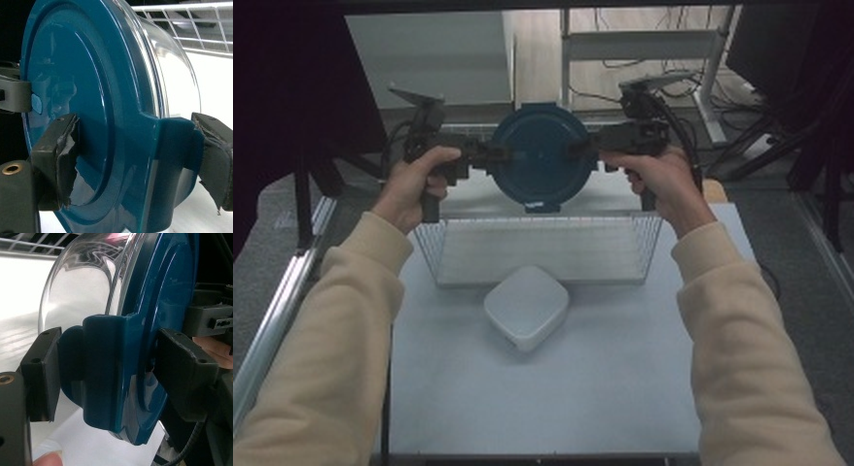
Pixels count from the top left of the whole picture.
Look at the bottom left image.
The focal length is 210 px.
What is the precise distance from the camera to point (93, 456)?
0.415 m

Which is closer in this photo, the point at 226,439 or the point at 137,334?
the point at 226,439

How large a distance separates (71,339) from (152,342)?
0.041 meters

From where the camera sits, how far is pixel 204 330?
172mm

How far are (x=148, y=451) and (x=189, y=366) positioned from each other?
55.0cm

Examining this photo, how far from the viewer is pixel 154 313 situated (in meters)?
0.105

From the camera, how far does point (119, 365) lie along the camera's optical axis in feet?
0.308

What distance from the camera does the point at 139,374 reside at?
0.373 ft

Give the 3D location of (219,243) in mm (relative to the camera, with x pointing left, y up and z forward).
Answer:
(-531, 551, 1139)

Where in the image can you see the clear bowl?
(84, 281)

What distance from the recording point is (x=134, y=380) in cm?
11.0

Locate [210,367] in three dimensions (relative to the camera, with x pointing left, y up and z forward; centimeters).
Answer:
(-3.4, -0.7, 8.1)

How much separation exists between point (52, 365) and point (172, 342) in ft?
0.179

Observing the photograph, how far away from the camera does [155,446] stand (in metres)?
0.603

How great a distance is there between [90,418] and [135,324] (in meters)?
0.053

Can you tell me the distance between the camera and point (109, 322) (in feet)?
0.293

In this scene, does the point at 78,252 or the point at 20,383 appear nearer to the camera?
the point at 20,383

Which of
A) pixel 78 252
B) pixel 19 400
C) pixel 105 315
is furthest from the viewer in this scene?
pixel 78 252
